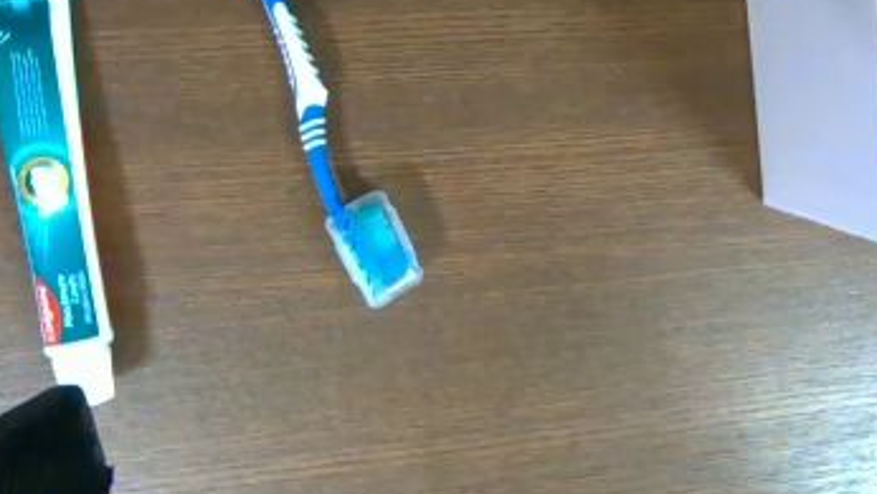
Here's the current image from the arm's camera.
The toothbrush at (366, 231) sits 20.0 centimetres from the gripper's fingertips.
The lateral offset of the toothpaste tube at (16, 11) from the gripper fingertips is 16.4 centimetres left.
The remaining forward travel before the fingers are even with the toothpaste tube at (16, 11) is 19.5 centimetres.
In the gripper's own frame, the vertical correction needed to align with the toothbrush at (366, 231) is 8.6 centimetres down.
